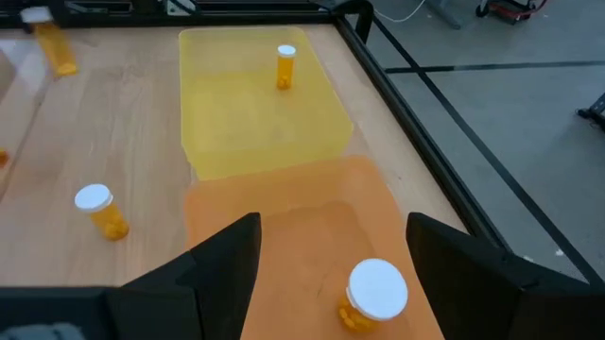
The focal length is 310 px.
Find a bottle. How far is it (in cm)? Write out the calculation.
Position in the image: (93, 199)
Endpoints: (92, 222), (114, 202)
Span in pixels = sqrt((114 - 92)^2 + (222 - 202)^2) = 30 px
Actual span: about 2.7 cm
Depth = focal length * actual span / span in pixels = 310 * 2.7 / 30 = 27.9 cm
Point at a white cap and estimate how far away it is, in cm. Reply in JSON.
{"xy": [376, 289], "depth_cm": 22.7}
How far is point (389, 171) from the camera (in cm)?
39.7
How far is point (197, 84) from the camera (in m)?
0.470
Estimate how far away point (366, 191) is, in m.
0.326
